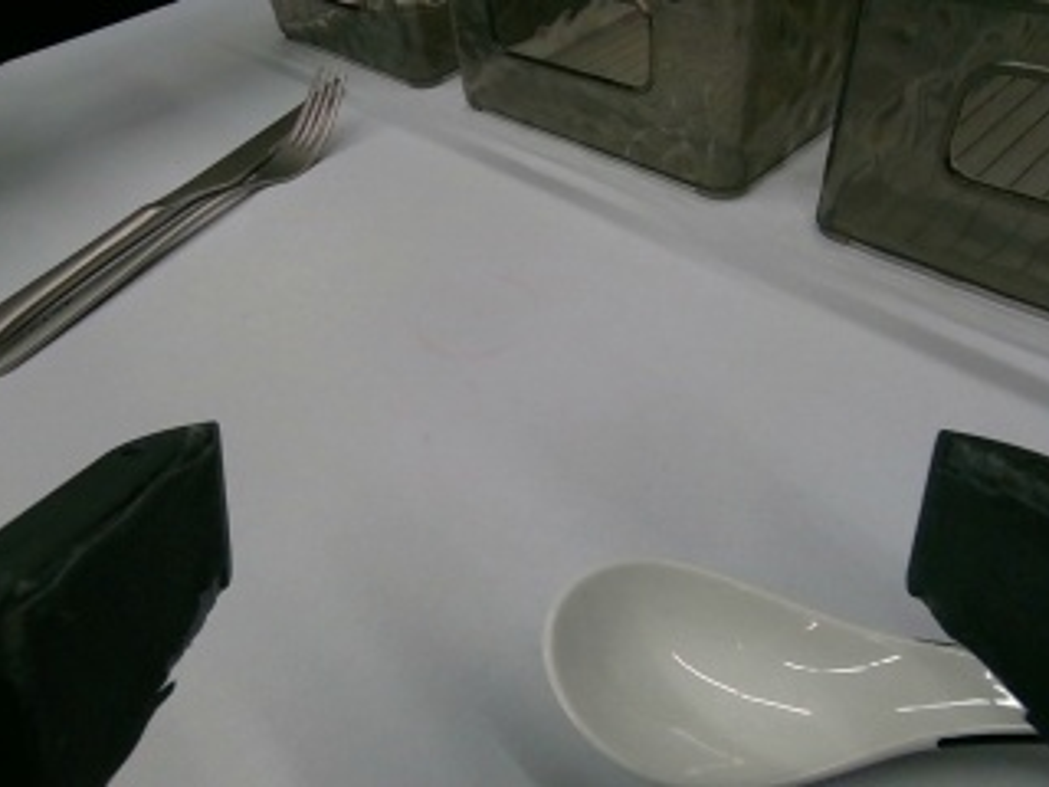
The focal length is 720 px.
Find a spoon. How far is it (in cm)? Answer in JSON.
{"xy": [722, 690], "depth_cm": 13.1}
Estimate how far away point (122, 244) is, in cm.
28.8
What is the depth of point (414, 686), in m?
0.150
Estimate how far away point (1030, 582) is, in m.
0.069
